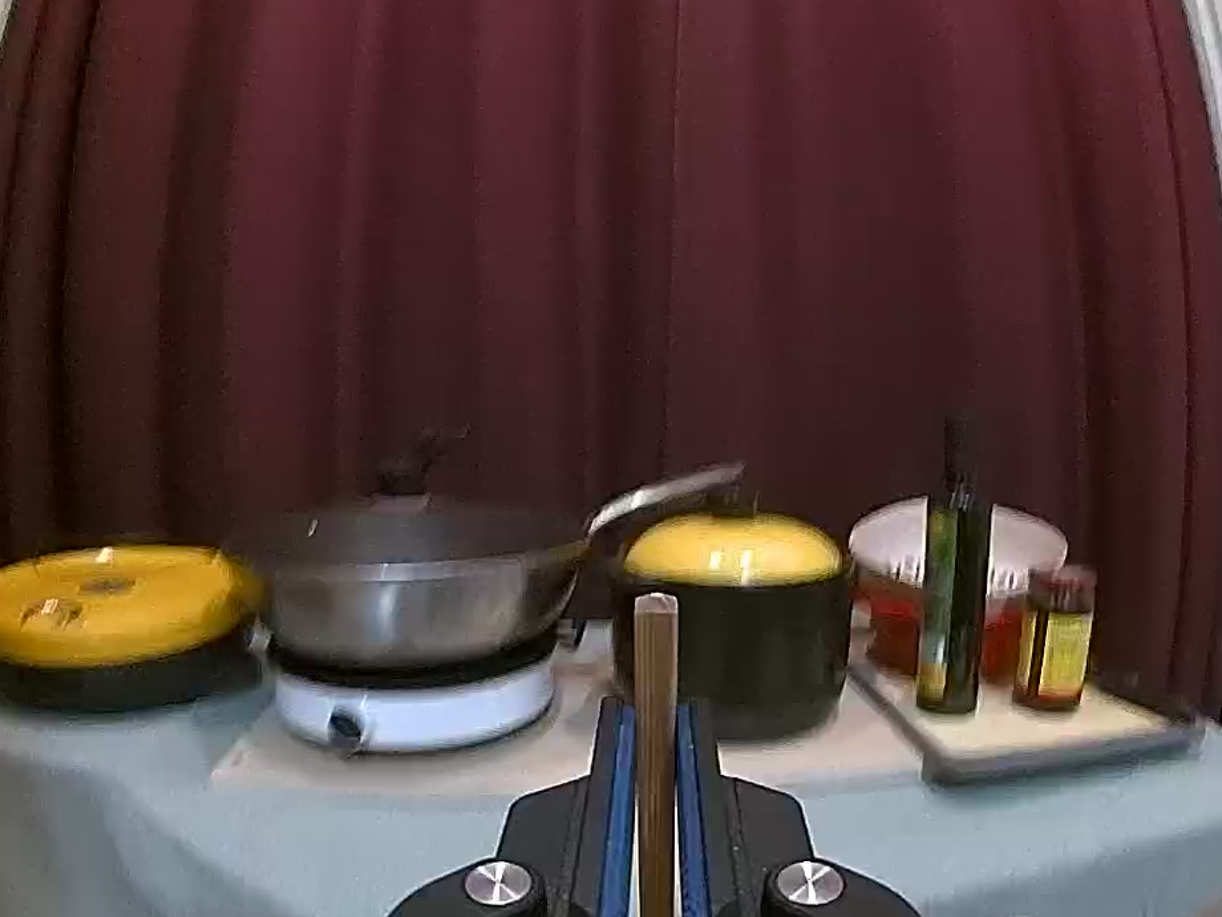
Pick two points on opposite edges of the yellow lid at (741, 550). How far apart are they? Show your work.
Actual size ≈ 18.1 cm
Opposite edges: (631, 550), (840, 550)
Apparent size = 840 - 631 = 209 px
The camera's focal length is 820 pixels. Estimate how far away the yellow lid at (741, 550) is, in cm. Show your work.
Distance from the camera = focal length · actual size / apparent size = 820 · 18.1 / 209 = 71.0 cm
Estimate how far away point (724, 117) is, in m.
0.94
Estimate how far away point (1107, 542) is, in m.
1.01
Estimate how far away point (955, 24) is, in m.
0.93
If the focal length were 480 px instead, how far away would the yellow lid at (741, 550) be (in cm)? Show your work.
Distance from the camera = focal length · actual size / apparent size = 480 · 18.1 / 209 = 41.6 cm
